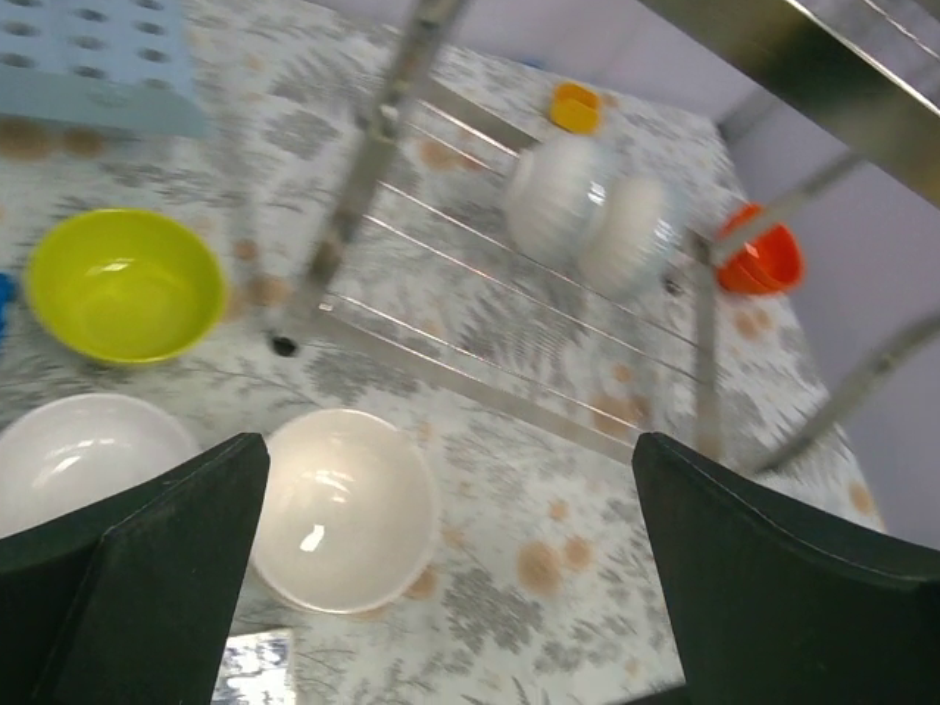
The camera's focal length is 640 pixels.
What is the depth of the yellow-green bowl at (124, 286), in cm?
42.5
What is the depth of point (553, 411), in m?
0.576
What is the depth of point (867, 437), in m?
0.816
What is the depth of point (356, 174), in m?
0.352
